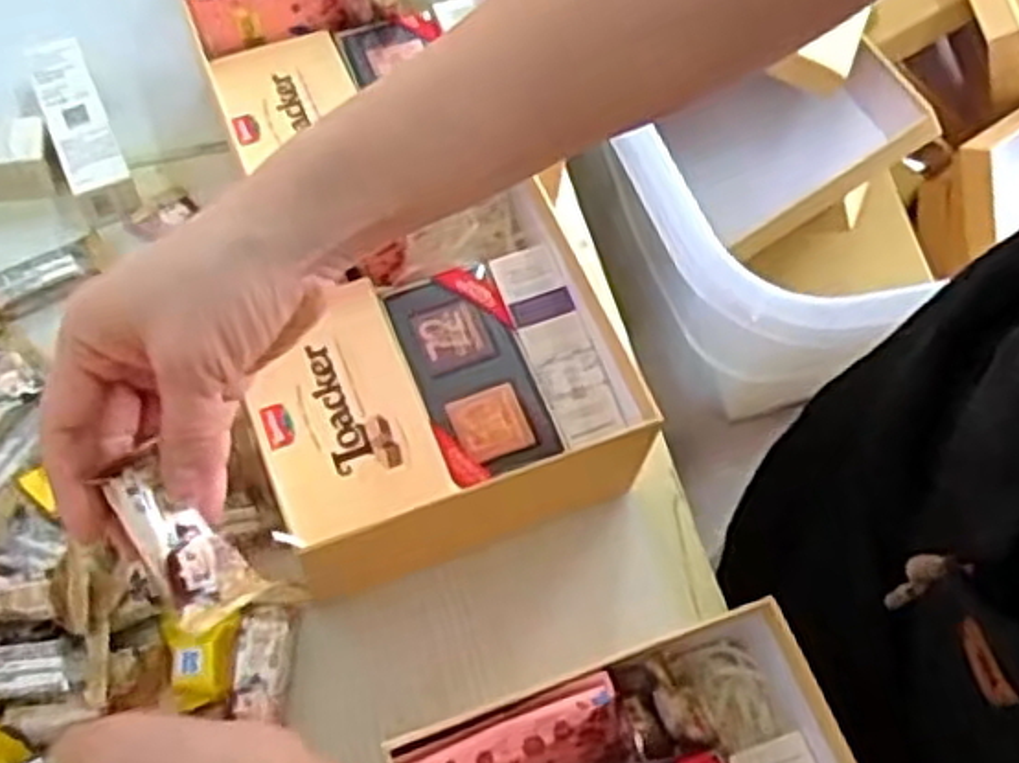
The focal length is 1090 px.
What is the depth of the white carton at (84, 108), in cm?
61.5
